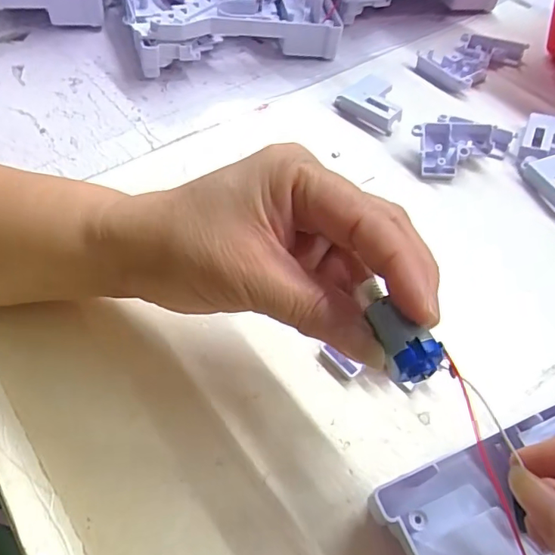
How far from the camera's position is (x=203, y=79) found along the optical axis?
38.7 centimetres

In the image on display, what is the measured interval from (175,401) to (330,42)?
12.30 inches

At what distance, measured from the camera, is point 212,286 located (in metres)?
0.169

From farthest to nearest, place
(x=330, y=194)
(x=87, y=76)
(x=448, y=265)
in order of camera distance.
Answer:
1. (x=87, y=76)
2. (x=448, y=265)
3. (x=330, y=194)

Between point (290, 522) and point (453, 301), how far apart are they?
0.189m

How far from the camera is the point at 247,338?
24.5 centimetres

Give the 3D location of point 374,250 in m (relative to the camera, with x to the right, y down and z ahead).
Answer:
(0.031, -0.009, 0.158)

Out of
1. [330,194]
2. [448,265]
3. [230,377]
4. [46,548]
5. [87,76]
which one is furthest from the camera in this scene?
[87,76]

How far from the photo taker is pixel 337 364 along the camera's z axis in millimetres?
234

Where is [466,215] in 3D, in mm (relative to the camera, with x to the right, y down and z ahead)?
(123, -40, 316)

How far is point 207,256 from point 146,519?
0.112 meters

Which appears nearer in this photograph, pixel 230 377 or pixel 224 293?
pixel 224 293

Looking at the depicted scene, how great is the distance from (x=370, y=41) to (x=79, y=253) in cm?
34.7

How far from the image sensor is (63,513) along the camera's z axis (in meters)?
0.197

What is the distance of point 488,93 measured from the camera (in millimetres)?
383

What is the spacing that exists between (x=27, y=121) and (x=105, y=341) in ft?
0.682

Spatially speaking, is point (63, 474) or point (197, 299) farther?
point (63, 474)

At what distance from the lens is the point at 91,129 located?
34.7 cm

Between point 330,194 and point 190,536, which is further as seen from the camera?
point 190,536

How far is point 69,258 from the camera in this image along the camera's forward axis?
19.4 centimetres

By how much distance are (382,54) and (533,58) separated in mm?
122

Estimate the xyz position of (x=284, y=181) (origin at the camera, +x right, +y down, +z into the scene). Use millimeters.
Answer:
(2, -33, 169)

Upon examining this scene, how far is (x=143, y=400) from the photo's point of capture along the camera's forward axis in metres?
0.224
